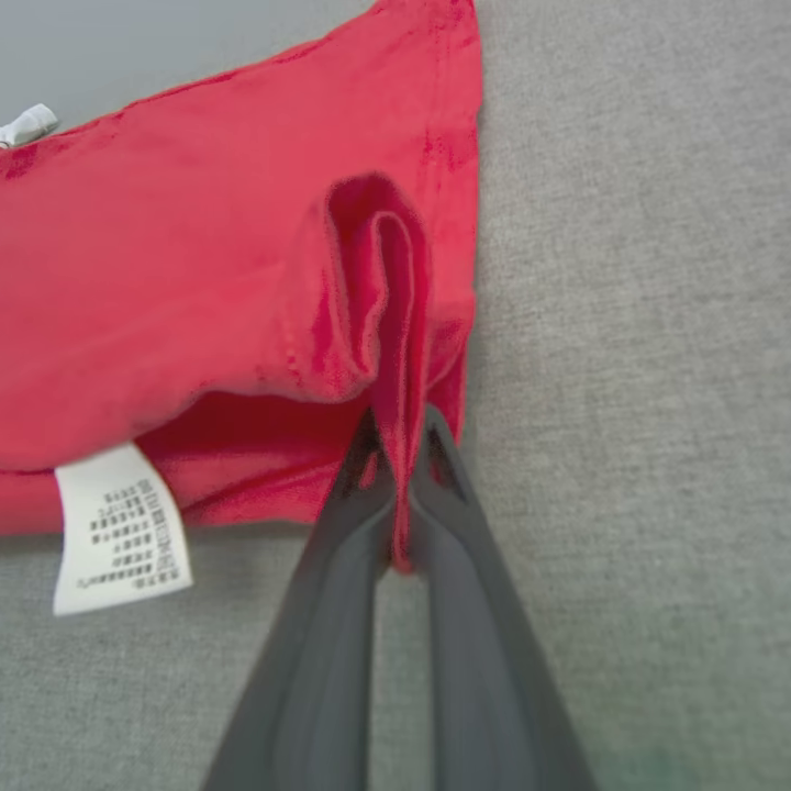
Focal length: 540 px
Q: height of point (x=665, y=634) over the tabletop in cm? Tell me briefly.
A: Relative to the tabletop, the height of point (x=665, y=634) is 0.0 cm.
